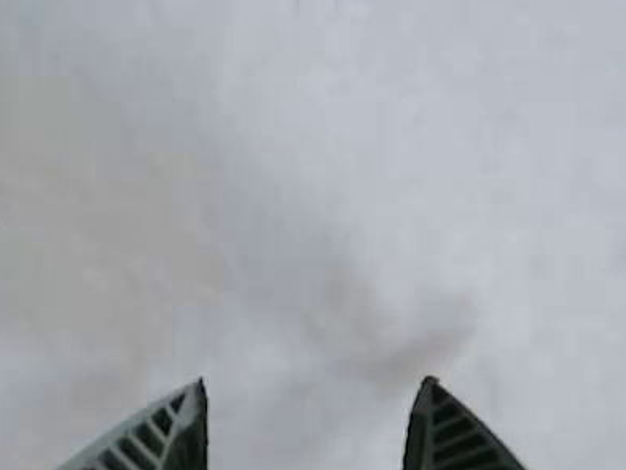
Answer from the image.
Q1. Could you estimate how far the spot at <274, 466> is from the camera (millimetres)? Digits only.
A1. 134

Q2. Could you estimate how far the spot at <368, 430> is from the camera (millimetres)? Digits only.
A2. 135

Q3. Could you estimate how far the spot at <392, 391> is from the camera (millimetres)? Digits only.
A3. 135

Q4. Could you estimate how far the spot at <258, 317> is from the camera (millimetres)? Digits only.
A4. 131

